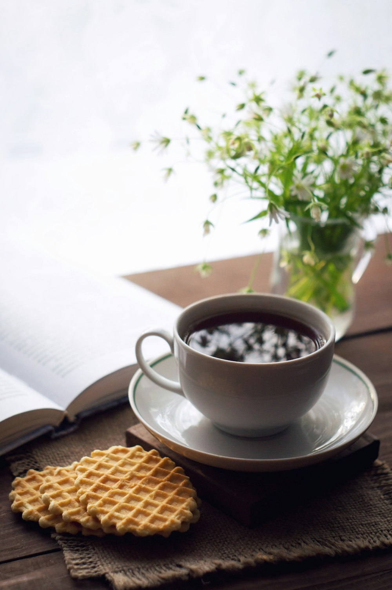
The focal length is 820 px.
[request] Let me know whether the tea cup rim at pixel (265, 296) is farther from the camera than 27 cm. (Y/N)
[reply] Y
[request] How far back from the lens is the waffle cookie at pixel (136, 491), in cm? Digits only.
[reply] 47
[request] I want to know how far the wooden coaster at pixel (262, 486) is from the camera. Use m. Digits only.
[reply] 0.46
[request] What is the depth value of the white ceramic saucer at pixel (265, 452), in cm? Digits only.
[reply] 48
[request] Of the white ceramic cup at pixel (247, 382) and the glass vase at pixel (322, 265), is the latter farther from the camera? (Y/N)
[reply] Y
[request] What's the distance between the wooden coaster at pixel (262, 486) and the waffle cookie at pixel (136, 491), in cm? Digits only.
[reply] 7
